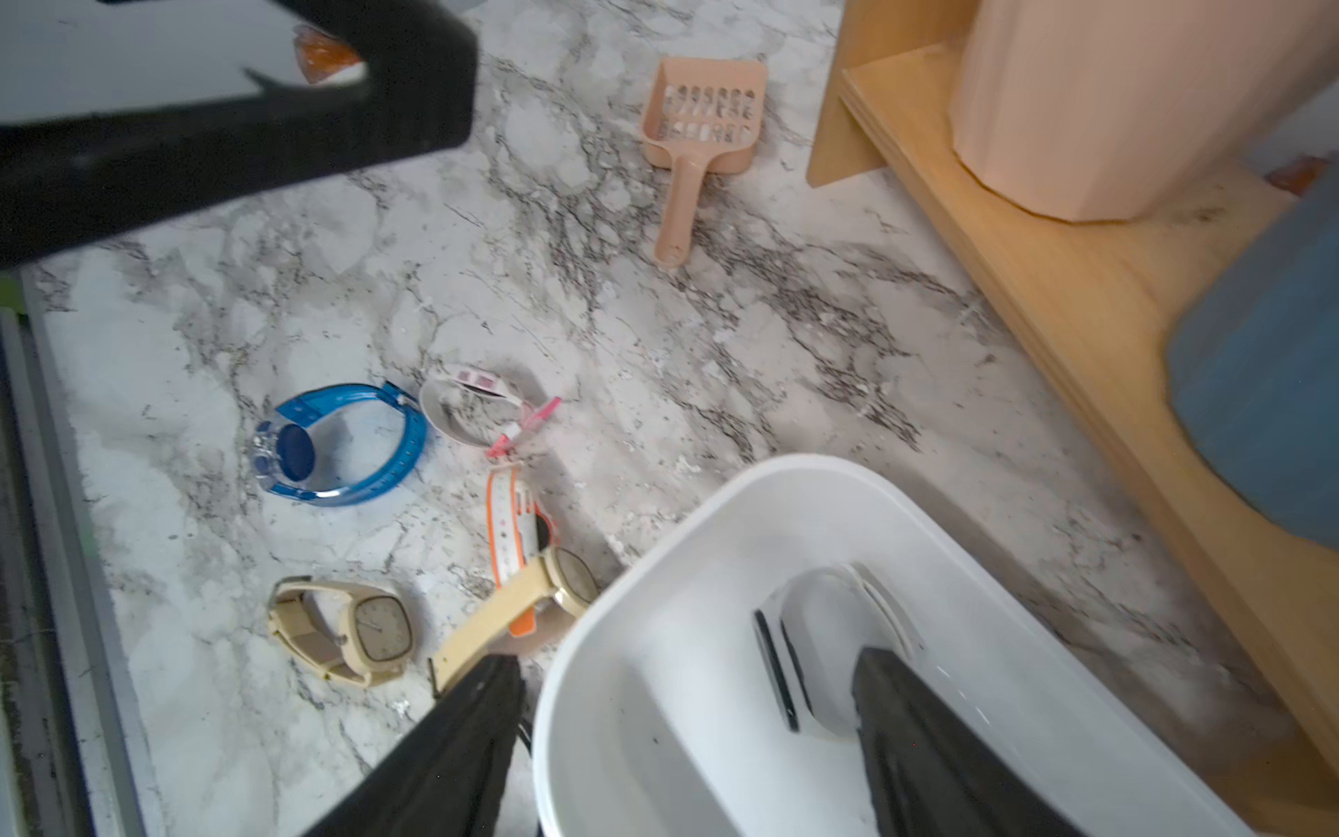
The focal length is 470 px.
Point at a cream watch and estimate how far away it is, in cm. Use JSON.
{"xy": [365, 658], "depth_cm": 19.9}
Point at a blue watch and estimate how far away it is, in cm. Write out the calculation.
Pixel: (281, 443)
Edge pixels: (336, 384), (340, 505)
Size in the image = √((340 − 336)² + (505 − 384)²) = 121 px
Actual size ≈ 6.4 cm
Distance from the camera = focal length × actual size / size in the image = 470 × 6.4 / 121 = 24.9 cm
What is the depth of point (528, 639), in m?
0.206
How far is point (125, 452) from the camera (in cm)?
27.8
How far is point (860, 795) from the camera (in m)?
0.194
